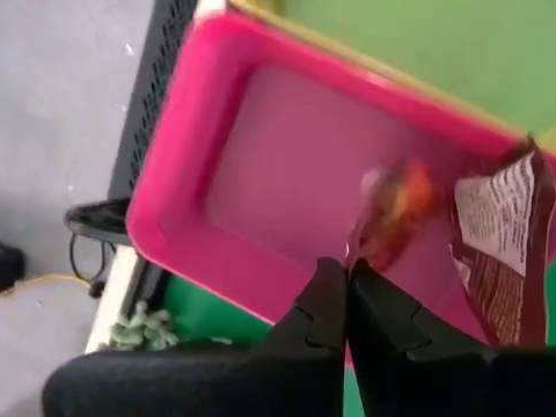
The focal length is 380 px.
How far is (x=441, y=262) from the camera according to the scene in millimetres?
215

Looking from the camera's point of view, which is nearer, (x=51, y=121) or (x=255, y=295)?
(x=255, y=295)

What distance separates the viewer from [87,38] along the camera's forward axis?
1218 millimetres

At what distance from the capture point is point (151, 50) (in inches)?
21.51

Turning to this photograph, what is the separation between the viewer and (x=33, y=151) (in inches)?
53.48

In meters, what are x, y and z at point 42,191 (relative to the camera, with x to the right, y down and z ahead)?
(-0.824, -0.059, 1.377)

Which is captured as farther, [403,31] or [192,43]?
[403,31]

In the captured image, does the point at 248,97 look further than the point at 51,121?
No

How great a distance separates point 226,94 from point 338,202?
9.1 centimetres

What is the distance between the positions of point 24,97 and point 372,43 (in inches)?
57.79

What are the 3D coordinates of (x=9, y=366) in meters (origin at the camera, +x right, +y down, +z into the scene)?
(-1.042, 0.618, 1.530)

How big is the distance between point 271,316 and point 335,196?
8.2 centimetres

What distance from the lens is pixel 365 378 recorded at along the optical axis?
79mm

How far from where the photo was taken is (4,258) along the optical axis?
1387 mm

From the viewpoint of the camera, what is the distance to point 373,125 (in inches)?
8.35

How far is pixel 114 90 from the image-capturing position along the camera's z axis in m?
1.23

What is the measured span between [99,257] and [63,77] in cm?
60.4
